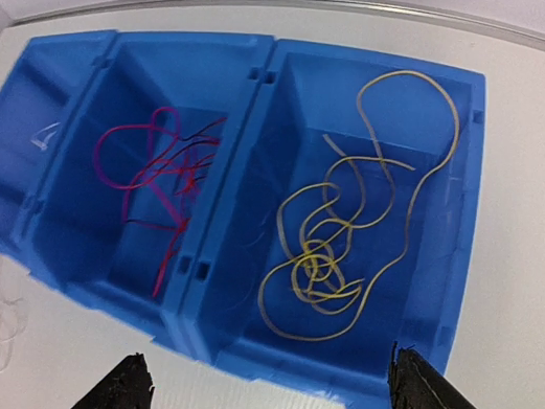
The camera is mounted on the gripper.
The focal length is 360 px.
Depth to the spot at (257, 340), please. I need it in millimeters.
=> approx. 288 mm
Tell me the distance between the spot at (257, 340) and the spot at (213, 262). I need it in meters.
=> approx. 0.118 m
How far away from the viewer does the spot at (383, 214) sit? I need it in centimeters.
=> approx. 29.9 cm
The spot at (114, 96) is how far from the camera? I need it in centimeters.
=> approx. 29.0 cm
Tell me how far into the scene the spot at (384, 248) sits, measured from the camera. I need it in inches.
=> approx. 11.5 in
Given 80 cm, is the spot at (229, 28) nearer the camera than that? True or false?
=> true
